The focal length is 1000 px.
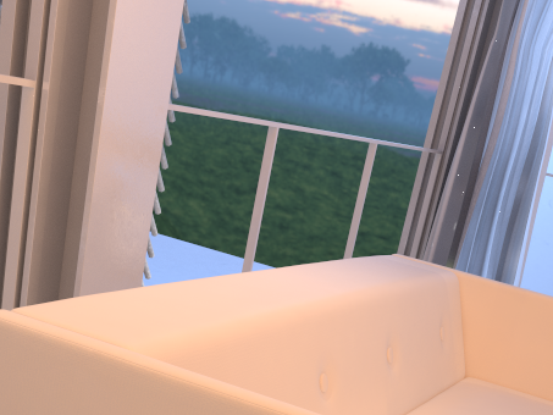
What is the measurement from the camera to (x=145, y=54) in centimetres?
136

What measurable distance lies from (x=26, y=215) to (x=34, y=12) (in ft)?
0.76

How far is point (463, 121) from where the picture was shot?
121 inches

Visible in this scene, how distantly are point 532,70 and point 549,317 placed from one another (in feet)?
5.12

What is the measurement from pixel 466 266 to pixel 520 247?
17 centimetres

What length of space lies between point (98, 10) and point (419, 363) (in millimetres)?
589

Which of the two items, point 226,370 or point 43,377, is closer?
point 43,377

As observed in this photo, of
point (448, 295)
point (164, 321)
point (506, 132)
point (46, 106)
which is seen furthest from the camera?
point (506, 132)

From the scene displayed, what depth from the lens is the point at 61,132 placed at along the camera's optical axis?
136 centimetres

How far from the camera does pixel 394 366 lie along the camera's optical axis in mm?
1255

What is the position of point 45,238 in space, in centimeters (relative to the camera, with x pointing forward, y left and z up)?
(137, 30, -4)

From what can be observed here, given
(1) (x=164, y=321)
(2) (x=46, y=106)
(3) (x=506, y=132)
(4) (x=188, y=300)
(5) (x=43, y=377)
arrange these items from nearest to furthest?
(5) (x=43, y=377) → (1) (x=164, y=321) → (4) (x=188, y=300) → (2) (x=46, y=106) → (3) (x=506, y=132)

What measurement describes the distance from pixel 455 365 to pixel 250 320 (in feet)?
2.23

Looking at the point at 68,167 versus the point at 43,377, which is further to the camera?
the point at 68,167

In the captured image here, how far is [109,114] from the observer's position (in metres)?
1.31

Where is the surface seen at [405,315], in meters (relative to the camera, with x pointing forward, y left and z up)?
(1.30, -0.16, -0.13)

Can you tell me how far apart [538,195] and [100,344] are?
239 cm

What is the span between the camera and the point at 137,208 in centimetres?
141

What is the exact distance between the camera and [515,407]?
4.53 feet

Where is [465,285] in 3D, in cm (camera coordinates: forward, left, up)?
(157, -29, -12)

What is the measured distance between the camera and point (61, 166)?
4.51 ft

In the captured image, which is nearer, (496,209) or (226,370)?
(226,370)

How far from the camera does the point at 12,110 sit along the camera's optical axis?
1.36m
